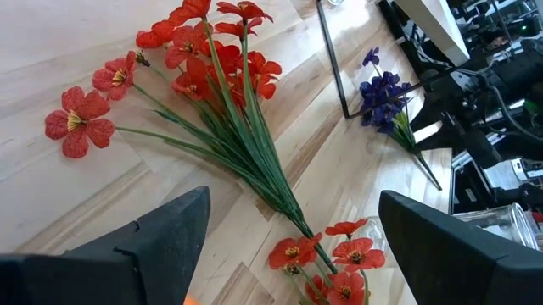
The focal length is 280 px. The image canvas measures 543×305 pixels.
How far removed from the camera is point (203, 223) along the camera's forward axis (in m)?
0.098

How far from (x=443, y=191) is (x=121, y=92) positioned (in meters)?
0.604

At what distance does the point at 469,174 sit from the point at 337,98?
603mm

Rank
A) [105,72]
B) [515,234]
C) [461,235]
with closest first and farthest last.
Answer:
[461,235] < [105,72] < [515,234]

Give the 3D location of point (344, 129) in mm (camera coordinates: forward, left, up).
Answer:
(361, -92, 34)

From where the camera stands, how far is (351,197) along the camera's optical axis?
326 millimetres

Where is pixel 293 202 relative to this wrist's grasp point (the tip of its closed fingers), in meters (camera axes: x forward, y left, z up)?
(0.129, -0.008, -0.022)

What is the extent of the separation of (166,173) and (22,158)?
0.241ft

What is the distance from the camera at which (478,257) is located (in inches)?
2.46

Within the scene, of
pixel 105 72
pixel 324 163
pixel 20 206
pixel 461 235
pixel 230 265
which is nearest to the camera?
pixel 461 235

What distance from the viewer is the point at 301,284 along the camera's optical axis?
233 mm

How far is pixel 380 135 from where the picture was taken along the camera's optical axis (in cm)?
43.1

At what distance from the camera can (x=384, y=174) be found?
40.1cm

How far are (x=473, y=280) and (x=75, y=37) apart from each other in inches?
8.94

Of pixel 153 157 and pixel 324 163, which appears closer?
pixel 153 157

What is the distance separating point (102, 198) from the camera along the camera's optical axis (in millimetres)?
155

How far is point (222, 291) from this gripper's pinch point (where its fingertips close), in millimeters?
116

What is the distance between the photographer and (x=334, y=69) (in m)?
0.392

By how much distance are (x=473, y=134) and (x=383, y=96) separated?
0.141m

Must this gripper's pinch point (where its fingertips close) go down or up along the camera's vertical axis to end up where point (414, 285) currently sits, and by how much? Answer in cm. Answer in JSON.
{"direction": "down", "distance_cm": 2.2}

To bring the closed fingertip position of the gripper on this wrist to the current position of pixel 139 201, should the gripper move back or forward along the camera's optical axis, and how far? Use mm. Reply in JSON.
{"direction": "forward", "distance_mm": 59}

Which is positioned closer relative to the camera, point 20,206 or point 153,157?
point 20,206

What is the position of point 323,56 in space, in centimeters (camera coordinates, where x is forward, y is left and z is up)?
(38.1, -7.0, 13.7)

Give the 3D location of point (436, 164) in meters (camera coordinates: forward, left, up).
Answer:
(0.582, -0.347, -0.021)

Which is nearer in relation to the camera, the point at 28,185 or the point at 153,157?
the point at 28,185

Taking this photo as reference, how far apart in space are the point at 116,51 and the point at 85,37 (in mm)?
18

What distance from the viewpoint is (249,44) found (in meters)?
0.281
